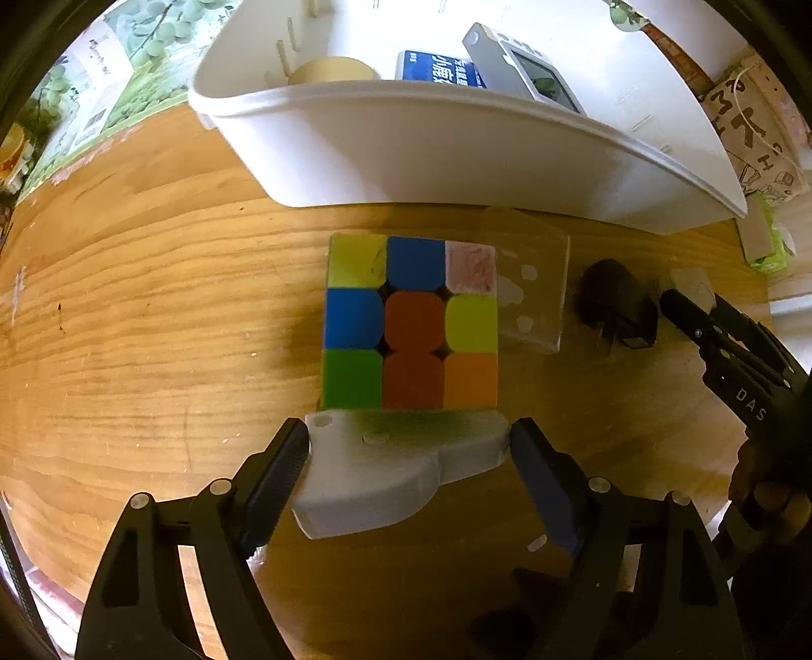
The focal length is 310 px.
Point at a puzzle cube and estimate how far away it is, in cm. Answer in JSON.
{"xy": [410, 308], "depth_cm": 9.2}
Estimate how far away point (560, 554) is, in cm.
15.1
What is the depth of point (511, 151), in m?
0.096
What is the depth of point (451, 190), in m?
0.133
